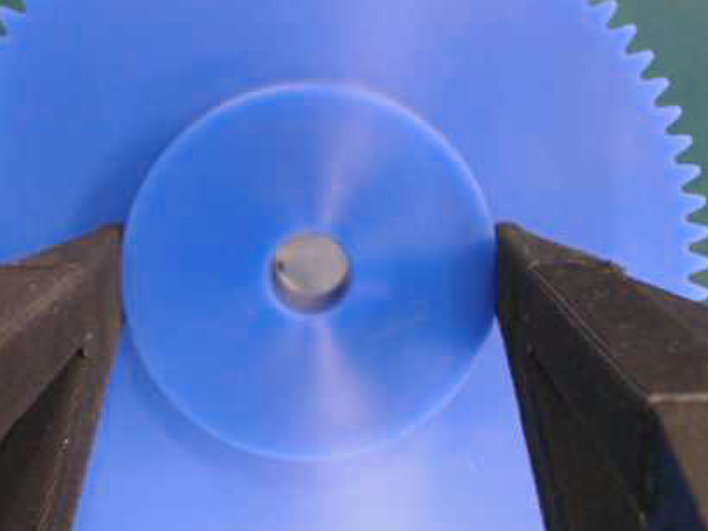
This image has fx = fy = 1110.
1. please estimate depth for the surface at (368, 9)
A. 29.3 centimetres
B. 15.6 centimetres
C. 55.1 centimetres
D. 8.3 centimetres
B
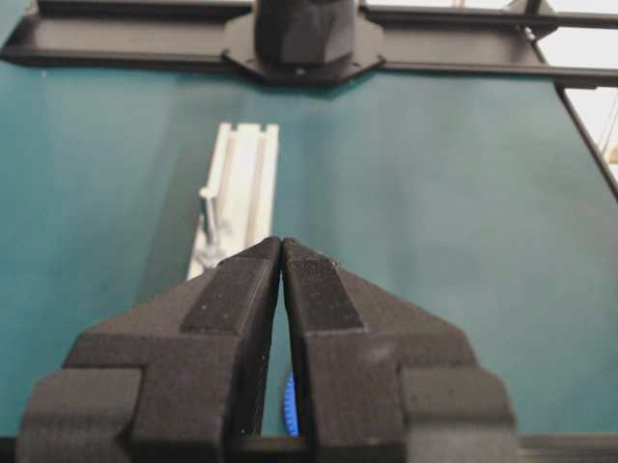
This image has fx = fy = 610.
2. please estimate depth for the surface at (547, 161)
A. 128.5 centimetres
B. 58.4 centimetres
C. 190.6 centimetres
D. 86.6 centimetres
B
